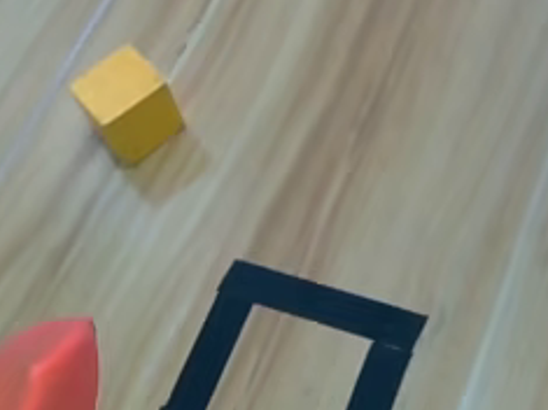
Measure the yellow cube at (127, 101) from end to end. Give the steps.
True span ≈ 5.3 cm
Edges: (100, 62), (159, 146)
Span in pixels = sqrt((159 - 100)^2 + (146 - 62)^2) = 103 px
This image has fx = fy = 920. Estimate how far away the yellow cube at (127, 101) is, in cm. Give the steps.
Depth = focal length * true span / span in pixels = 920 * 5.3 / 103 = 47.3 cm
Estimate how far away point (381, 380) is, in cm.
42.0
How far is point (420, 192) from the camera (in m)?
0.461
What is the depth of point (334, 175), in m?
0.475
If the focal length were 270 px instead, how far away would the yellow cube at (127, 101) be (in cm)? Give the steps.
Depth = focal length * true span / span in pixels = 270 * 5.3 / 103 = 13.9 cm
